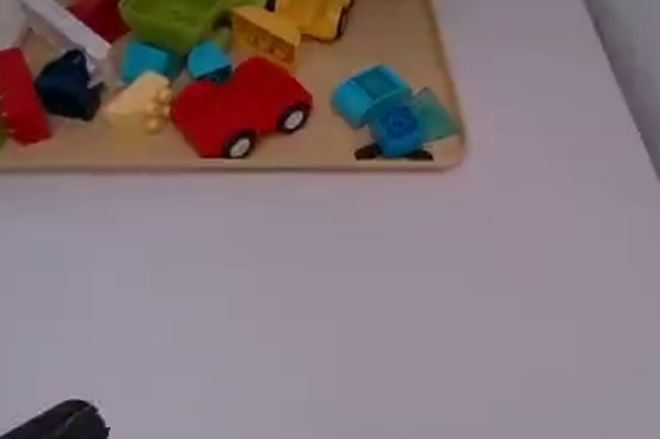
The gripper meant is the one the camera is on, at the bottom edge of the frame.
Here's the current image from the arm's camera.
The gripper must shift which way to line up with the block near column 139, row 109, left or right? left
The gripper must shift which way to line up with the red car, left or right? left
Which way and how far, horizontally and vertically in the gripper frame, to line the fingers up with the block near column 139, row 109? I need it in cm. left by 19.4, down by 7.3
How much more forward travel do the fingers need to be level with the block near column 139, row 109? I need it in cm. 36.2
